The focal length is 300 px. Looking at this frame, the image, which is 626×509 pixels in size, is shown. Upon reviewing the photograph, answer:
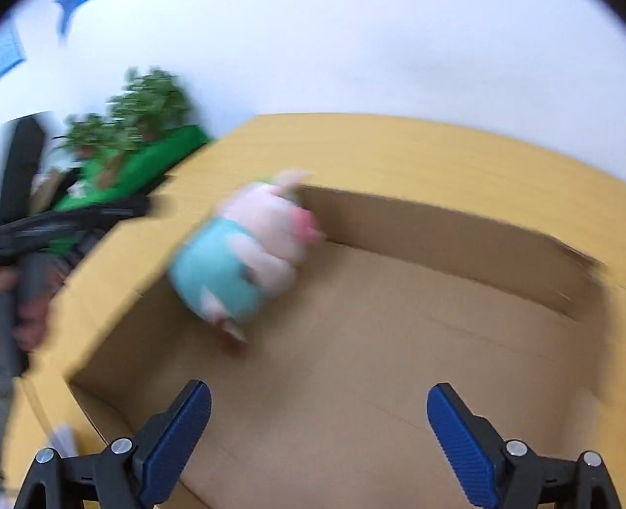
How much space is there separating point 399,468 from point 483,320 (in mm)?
153

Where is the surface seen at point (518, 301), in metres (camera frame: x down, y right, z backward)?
(0.039, 0.202, -0.245)

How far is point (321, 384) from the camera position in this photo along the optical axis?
24.3cm

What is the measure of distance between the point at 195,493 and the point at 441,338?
0.866ft

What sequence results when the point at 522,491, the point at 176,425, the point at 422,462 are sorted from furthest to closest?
the point at 422,462, the point at 176,425, the point at 522,491

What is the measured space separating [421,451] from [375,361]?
8.9 centimetres

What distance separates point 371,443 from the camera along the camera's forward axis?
0.643 feet

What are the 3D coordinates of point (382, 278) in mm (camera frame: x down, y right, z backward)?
(24, 72, -308)

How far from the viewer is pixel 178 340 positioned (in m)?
0.319

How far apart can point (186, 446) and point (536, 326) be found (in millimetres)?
292

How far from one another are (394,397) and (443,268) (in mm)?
144

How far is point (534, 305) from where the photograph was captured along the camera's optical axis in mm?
237

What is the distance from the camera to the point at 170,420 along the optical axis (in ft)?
0.245

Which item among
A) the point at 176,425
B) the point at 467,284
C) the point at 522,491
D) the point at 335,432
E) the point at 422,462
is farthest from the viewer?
the point at 467,284

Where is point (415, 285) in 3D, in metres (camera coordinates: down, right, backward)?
(0.030, 0.103, -0.292)

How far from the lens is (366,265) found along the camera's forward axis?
0.326 meters

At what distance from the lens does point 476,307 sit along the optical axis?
10.02 inches

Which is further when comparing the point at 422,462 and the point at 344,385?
the point at 344,385

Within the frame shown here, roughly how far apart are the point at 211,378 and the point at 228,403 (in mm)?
36

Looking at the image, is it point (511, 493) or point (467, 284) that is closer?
point (511, 493)

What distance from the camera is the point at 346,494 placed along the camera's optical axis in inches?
6.75

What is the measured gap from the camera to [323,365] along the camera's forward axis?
25.5cm
